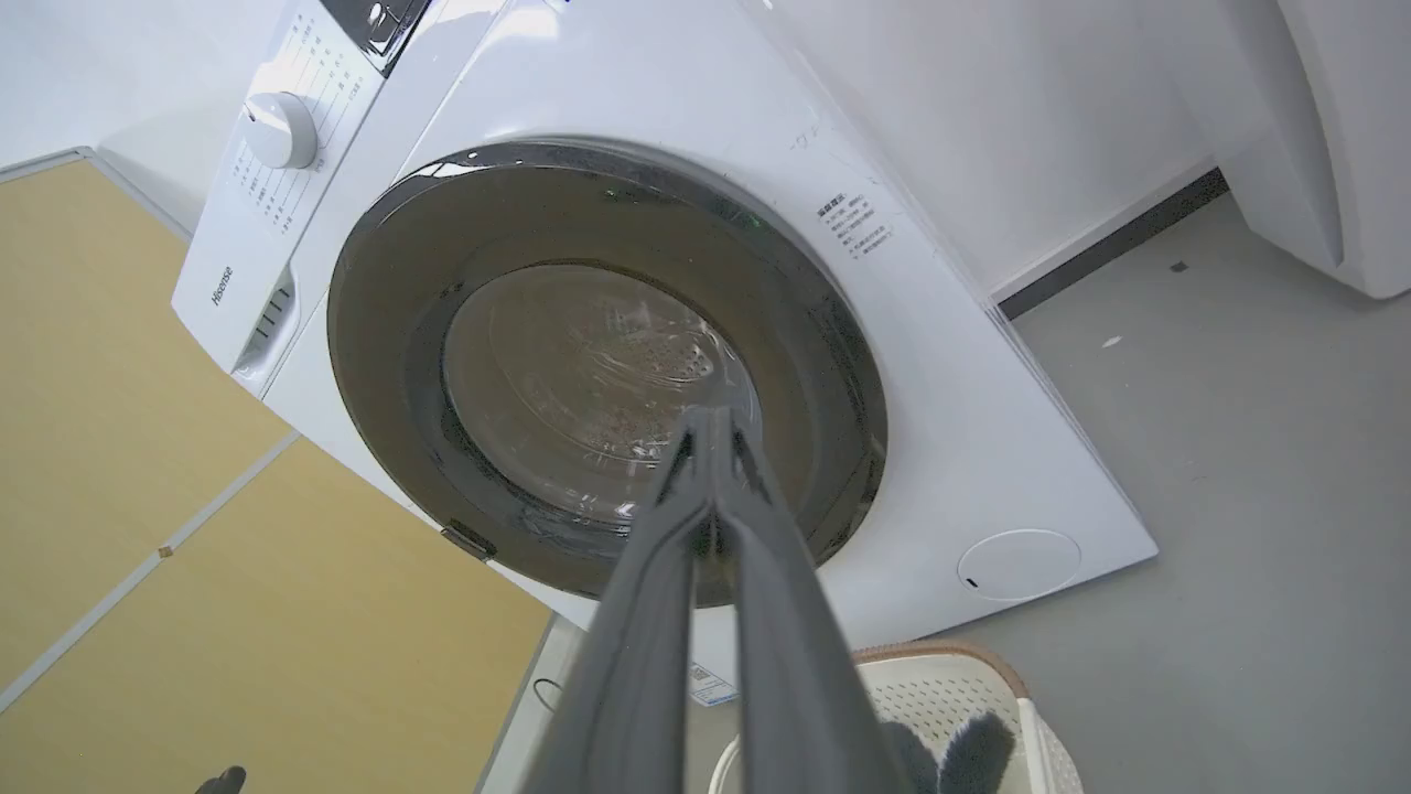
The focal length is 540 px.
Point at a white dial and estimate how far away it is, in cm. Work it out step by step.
Position in the image: (279, 128)
Endpoints: (278, 92), (278, 169)
Span in the image = 169 - 92 = 77 px
Physical span ~ 5.5 cm
Distance from the camera = focal length * physical span / span in the image = 540 * 5.5 / 77 = 38.6 cm
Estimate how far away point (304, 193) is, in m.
0.434
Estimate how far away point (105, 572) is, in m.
0.777
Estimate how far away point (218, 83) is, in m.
0.847
